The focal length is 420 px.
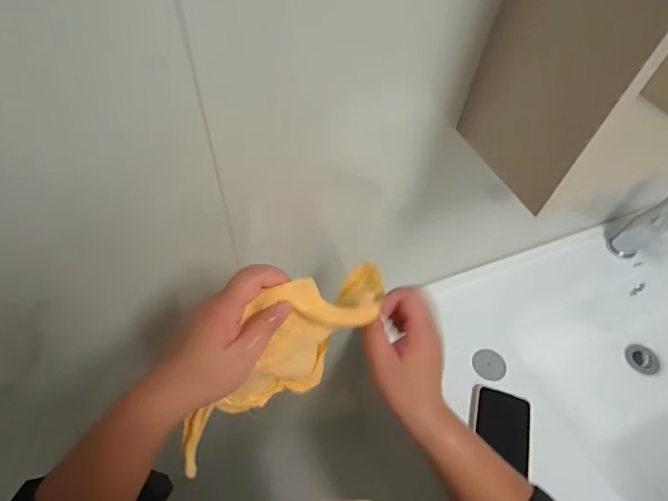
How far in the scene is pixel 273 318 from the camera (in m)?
0.321

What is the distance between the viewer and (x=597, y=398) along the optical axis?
80.5 centimetres

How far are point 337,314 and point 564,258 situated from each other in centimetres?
64.4

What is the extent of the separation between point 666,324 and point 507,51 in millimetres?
779

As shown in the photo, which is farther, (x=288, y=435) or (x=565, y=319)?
(x=288, y=435)

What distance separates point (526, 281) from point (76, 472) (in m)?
0.776

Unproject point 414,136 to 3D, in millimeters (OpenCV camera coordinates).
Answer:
(89, -128, 479)

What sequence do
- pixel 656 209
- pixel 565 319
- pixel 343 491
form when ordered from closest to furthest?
pixel 656 209, pixel 565 319, pixel 343 491

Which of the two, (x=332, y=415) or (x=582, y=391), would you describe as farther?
(x=332, y=415)

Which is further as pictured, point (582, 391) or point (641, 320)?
point (641, 320)

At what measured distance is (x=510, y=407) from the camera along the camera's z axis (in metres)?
0.630

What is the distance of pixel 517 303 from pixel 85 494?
2.468 feet

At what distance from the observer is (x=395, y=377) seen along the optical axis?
369mm

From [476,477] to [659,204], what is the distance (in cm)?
61.4

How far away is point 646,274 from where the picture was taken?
83.1 centimetres

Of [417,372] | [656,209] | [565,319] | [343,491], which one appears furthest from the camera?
[343,491]

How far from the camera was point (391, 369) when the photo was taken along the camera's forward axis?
37.0cm

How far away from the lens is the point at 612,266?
0.841 metres

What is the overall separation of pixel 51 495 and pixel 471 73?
0.485 metres

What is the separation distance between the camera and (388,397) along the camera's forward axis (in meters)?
0.370

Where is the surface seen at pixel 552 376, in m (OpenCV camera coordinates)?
(0.399, 0.231, 0.810)

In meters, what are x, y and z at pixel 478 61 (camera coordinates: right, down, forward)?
(0.129, -0.171, 0.390)

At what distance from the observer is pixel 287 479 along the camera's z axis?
116.8 centimetres
